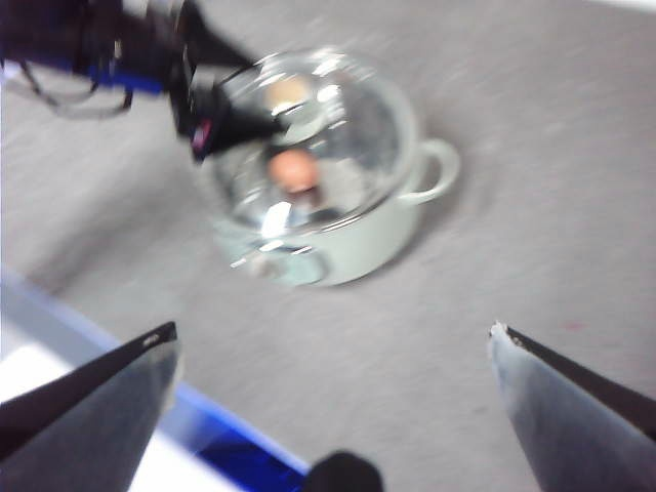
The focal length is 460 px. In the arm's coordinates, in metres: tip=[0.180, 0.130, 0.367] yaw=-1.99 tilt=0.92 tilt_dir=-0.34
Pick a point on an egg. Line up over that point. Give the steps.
Egg: at (292, 168)
Going straight down, the gripper lands at: (367, 467)
Gap right in the image ≈ -0.075 m
Gap up in the image ≈ 0.294 m
Image right, in the arm's axes = (cos(yaw), sin(yaw)) = (cos(-1.99), sin(-1.99)) = (-0.407, -0.913)
Image up, in the arm's axes = (-sin(yaw), cos(yaw)) = (0.913, -0.407)
Move = gap right · image right + gap up · image up = -0.075 · (-0.407, -0.913) + 0.294 · (0.913, -0.407) = (0.299, -0.051) m
New position = tip + move = (0.180, 0.130) + (0.299, -0.051) = (0.479, 0.079) m
Length of the move = √(0.299² + (-0.051)²) = 0.303 m
Lined up before moving (within 0.02 m)? 0.303 ≥ 0.02, so no
